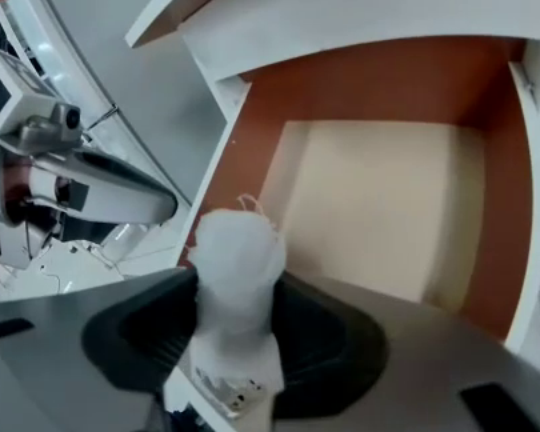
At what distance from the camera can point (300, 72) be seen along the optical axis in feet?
0.622

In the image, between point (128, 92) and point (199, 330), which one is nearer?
point (199, 330)

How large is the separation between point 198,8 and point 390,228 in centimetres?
30.0

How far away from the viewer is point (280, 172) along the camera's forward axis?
0.949ft

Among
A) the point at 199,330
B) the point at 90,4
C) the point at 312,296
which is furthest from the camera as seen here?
the point at 90,4

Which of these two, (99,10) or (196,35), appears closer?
(196,35)

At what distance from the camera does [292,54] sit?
5.20 inches

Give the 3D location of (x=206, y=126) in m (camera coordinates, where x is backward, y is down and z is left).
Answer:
(-0.648, -0.323, 0.230)

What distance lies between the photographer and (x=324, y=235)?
24.3cm

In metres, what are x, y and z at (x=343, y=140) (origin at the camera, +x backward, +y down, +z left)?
(-0.252, -0.097, -0.101)

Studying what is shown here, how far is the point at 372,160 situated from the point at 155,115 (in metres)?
0.583

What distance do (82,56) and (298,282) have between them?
0.648 m

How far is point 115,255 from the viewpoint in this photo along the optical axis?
41.16 inches

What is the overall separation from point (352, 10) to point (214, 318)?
0.668ft

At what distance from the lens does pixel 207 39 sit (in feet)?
0.472

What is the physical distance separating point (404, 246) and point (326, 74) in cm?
19.9

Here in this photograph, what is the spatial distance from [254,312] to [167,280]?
46 millimetres

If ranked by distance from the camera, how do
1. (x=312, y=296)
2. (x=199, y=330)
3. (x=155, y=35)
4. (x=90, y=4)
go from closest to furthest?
(x=312, y=296) → (x=199, y=330) → (x=155, y=35) → (x=90, y=4)

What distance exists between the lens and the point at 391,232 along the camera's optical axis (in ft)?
0.678

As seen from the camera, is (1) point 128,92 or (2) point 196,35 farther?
(1) point 128,92

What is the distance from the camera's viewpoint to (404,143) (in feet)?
0.692

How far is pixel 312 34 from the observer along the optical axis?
0.365 feet

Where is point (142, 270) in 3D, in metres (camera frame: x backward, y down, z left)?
(-0.977, 0.327, 0.682)
